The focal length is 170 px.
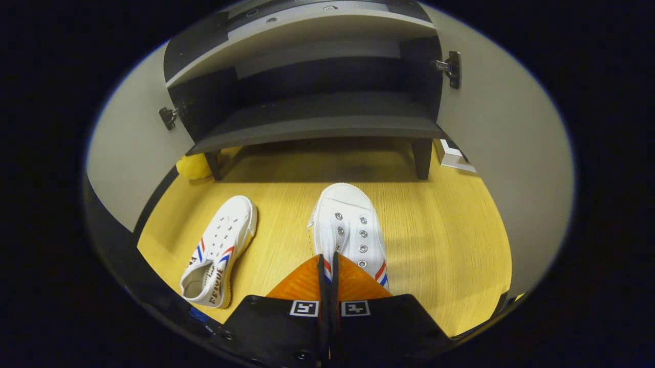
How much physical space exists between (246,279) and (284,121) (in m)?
0.277

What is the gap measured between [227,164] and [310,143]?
23.7cm

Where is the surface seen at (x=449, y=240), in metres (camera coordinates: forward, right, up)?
(0.179, 0.177, -0.088)

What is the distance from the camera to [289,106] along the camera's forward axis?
301 millimetres

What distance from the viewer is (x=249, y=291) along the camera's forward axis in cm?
15.8

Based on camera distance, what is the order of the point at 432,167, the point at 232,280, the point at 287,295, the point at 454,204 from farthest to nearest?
the point at 432,167, the point at 454,204, the point at 232,280, the point at 287,295

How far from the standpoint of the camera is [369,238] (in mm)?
151

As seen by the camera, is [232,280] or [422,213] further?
[422,213]

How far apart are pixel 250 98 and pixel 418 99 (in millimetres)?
455

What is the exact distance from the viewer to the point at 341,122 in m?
0.206

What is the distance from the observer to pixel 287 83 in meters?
0.353

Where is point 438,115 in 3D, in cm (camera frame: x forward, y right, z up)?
(16.7, 15.2, 11.4)

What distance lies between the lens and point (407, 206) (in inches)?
9.14

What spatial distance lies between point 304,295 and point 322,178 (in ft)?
0.782

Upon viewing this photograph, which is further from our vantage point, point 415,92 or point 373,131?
point 415,92

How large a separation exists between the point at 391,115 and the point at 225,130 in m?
0.312

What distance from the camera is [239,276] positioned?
0.570 ft

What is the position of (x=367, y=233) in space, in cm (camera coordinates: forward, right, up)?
(15.4, 3.9, -5.2)

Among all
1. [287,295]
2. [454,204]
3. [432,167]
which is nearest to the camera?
[287,295]

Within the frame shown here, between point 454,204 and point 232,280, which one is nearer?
point 232,280

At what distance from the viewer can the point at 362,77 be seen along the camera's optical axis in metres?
0.319

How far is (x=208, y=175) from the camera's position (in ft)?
1.136

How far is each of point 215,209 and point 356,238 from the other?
281 mm
